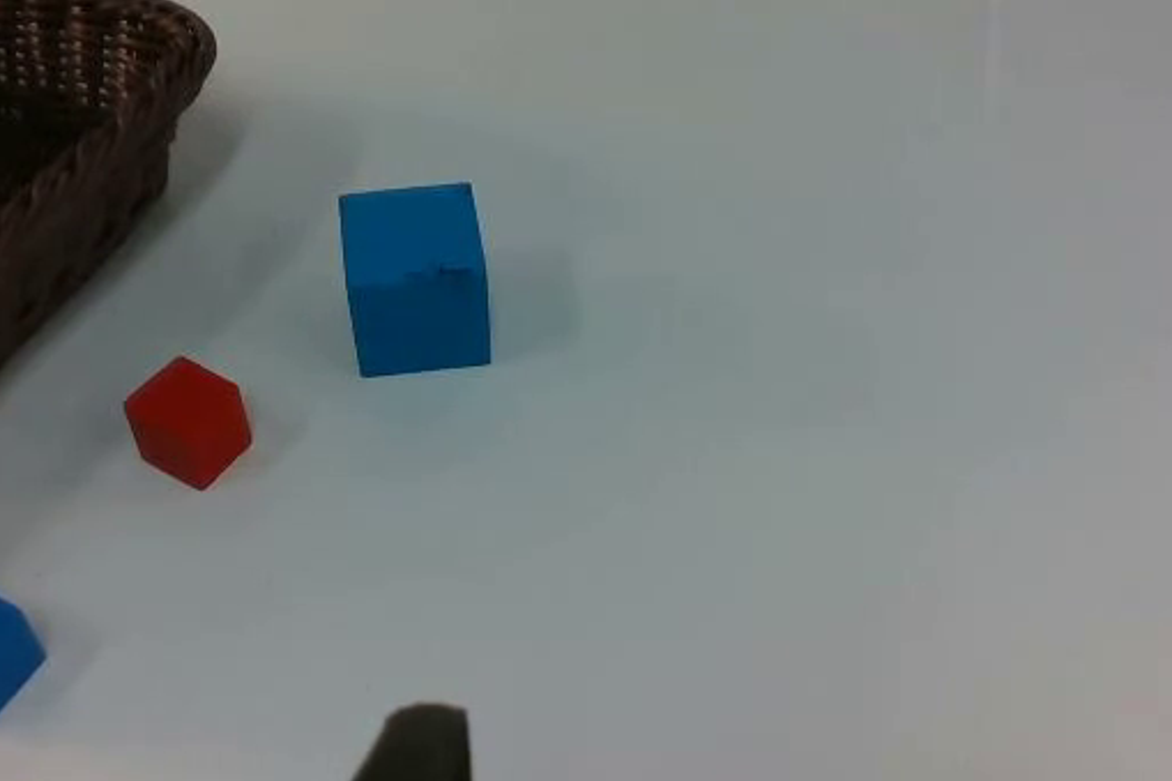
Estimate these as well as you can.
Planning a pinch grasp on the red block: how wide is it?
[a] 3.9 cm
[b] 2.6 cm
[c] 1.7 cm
[a] 3.9 cm

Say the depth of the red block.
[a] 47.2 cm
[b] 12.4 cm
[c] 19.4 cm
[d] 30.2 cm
[a] 47.2 cm

